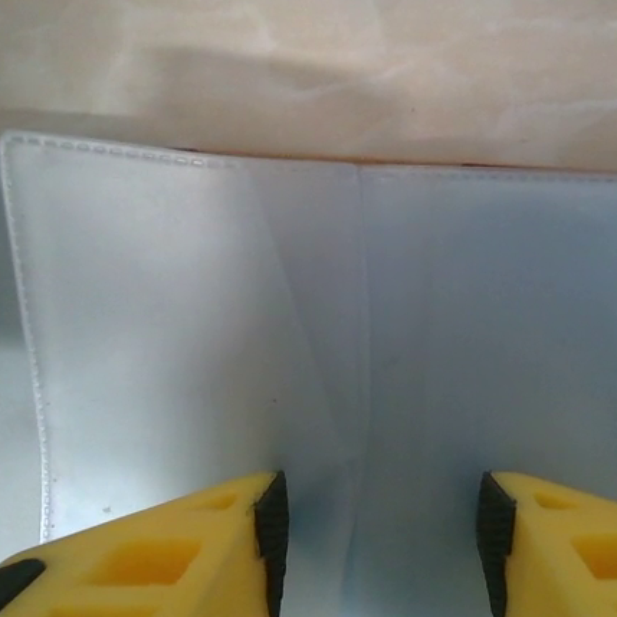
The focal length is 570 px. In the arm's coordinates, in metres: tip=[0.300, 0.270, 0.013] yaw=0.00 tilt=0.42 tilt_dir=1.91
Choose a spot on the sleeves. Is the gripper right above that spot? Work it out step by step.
Sleeves: at (528, 354)
Spot straight below the gripper: (388, 500)
Offset right in the image ≈ 0.022 m
Offset up in the image ≈ 0.025 m
Image right, in the arm's axes = (cos(yaw), sin(yaw)) = (cos(0.00), sin(0.00)) = (1.000, 0.000)
Image up, in the arm's axes = (-sin(yaw), cos(yaw)) = (0.000, 1.000)
Move = offset right × image right + offset up × image up = 0.022 × (1.000, 0.000) + 0.025 × (0.000, 1.000) = (0.022, 0.025) m
Goal = tip + move = (0.300, 0.270) + (0.022, 0.025) = (0.322, 0.295) m
Length of the move = √(0.022² + 0.025²) = 0.033 m
Lined up (within 0.02 m)? 0.033 ≥ 0.02, so no
